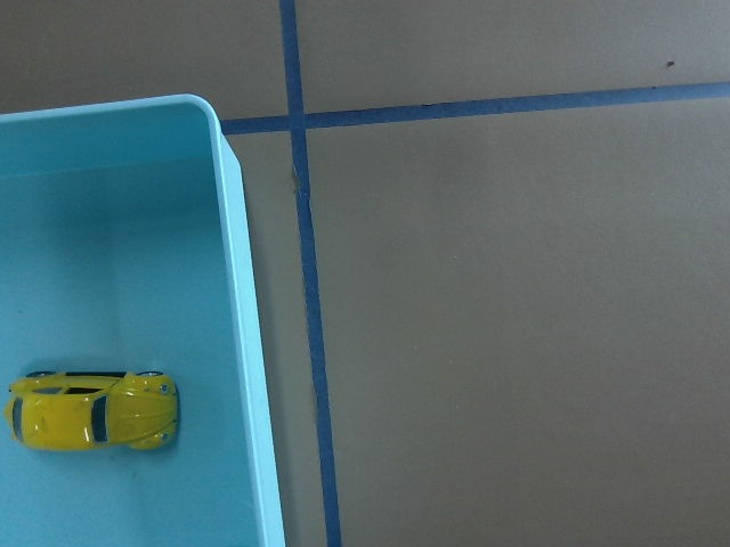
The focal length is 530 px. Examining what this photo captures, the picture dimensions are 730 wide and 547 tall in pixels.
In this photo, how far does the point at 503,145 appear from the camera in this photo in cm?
36.2

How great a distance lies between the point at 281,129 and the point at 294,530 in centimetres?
27.7

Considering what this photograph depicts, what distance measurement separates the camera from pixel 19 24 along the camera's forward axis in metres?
0.350

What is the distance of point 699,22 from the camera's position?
36.3cm

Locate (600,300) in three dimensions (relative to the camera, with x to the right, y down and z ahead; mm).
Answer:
(163, 20, 368)

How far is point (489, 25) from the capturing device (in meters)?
0.359

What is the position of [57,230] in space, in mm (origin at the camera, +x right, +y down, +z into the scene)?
(-206, -27, 352)

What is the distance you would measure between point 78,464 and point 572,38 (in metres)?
0.445

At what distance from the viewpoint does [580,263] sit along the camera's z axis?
1.203 feet

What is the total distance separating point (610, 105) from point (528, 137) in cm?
6.1

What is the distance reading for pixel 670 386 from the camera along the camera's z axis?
0.371 m

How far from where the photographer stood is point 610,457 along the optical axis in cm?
37.1

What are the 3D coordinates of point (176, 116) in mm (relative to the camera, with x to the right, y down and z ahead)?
(-96, -78, 265)

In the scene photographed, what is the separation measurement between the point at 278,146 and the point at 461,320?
17.3 centimetres

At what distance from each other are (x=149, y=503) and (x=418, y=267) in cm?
24.3

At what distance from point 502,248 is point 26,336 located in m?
0.328

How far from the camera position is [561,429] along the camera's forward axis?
1.214ft

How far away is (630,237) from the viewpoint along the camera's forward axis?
0.367 m
